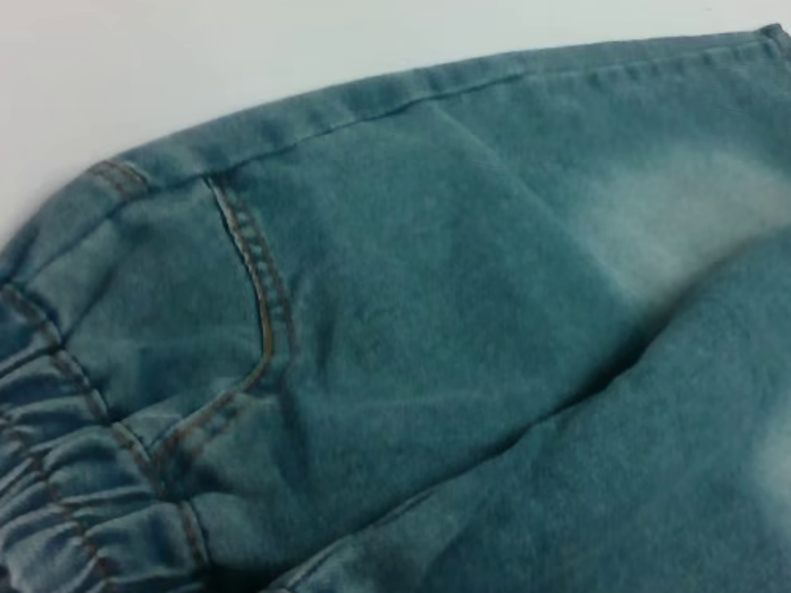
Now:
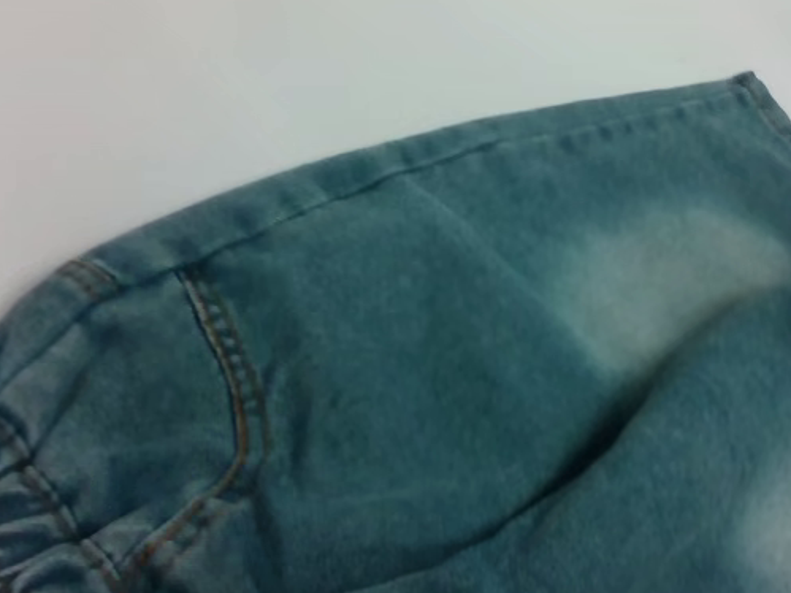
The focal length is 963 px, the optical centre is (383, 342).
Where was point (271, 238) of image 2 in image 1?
[299, 153]
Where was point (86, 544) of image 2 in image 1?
[117, 427]
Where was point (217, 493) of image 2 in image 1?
[245, 389]
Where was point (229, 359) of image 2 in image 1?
[256, 265]
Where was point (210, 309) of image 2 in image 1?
[238, 217]
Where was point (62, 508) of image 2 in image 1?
[93, 391]
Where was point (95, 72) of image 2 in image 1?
out of view
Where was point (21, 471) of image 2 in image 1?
[53, 355]
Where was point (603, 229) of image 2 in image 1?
[628, 164]
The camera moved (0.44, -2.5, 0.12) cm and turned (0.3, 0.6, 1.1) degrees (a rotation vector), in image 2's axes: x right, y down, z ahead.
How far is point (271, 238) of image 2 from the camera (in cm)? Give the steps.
Same point in image 1: (299, 153)
Lens distortion: small
Without the rotation = (299, 153) rotated by (-0.3, -0.6, -1.1) degrees = (285, 160)
Shift in y = 160 − 238 = -78 px
Pixels from centre = 160 − 342 = -182 px
Depth = (focal length × move down − pixels from centre × move ahead) ÷ shift = (963 × (-2.5) − (-182) × 0.12) ÷ (-78) = (-2407.5 − (-21.84)) ÷ (-78) = -2385.66 ÷ (-78) = 30.6 cm
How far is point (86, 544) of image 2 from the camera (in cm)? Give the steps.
Same point in image 1: (117, 427)
Lens distortion: small
Without the rotation = (117, 427) rotated by (-0.3, -0.6, -1.1) degrees = (108, 438)
Shift in y = 438 − 544 = -106 px
Pixels from centre = 438 − 342 = 96 px
Depth = (focal length × move down − pixels from centre × move ahead) ÷ shift = (963 × (-2.5) − 96 × 0.12) ÷ (-106) = (-2407.5 − 11.52) ÷ (-106) = -2419.02 ÷ (-106) = 22.8 cm
